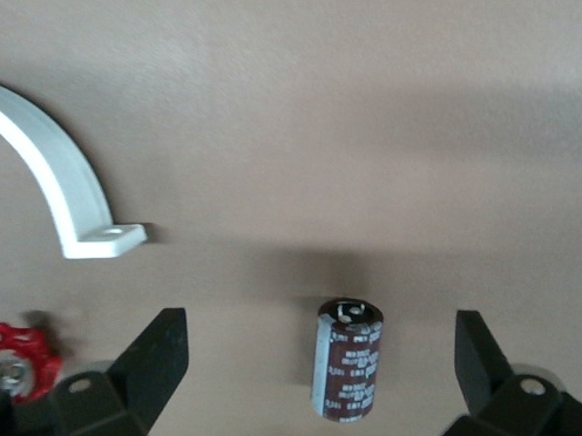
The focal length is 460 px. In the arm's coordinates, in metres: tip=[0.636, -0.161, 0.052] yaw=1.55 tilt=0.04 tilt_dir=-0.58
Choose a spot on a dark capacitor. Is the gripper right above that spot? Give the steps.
Dark capacitor: pixel (349, 360)
Where the gripper would land: (331, 276)
Error right in the image ≈ 0.010 m
Error up in the image ≈ -0.027 m
Image right, in the arm's axes = (cos(yaw), sin(yaw)) = (cos(1.55), sin(1.55)) = (0.021, 1.000)
Image up, in the arm's axes = (-sin(yaw), cos(yaw)) = (-1.000, 0.021)
Move = error right · image right + error up · image up = 0.010 · (0.021, 1.000) + (-0.027) · (-1.000, 0.021) = (0.027, 0.009) m
Goal = tip + move = (0.636, -0.161) + (0.027, 0.009) = (0.663, -0.152) m
Length of the move = √(0.027² + 0.009²) = 0.028 m
Lined up (within 0.02 m)? 0.028 ≥ 0.02, so no
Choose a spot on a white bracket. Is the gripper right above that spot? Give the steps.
White bracket: pixel (53, 171)
Where the gripper would land: (331, 276)
Error right in the image ≈ -0.116 m
Error up in the image ≈ 0.057 m
Image right, in the arm's axes = (cos(yaw), sin(yaw)) = (cos(1.55), sin(1.55)) = (0.021, 1.000)
Image up, in the arm's axes = (-sin(yaw), cos(yaw)) = (-1.000, 0.021)
Move = error right · image right + error up · image up = -0.116 · (0.021, 1.000) + 0.057 · (-1.000, 0.021) = (-0.059, -0.115) m
Goal = tip + move = (0.636, -0.161) + (-0.059, -0.115) = (0.577, -0.276) m
Length of the move = √((-0.059)² + (-0.115)²) = 0.129 m
Lined up (within 0.02 m)? 0.129 ≥ 0.02, so no
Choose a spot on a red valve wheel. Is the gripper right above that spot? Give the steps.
Red valve wheel: pixel (12, 358)
Where the gripper would land: (331, 276)
Error right in the image ≈ -0.147 m
Error up in the image ≈ -0.030 m
Image right, in the arm's axes = (cos(yaw), sin(yaw)) = (cos(1.55), sin(1.55)) = (0.021, 1.000)
Image up, in the arm's axes = (-sin(yaw), cos(yaw)) = (-1.000, 0.021)
Move = error right · image right + error up · image up = -0.147 · (0.021, 1.000) + (-0.030) · (-1.000, 0.021) = (0.027, -0.148) m
Goal = tip + move = (0.636, -0.161) + (0.027, -0.148) = (0.663, -0.309) m
Length of the move = √(0.027² + (-0.148)²) = 0.150 m
Lined up (within 0.02 m)? 0.150 ≥ 0.02, so no
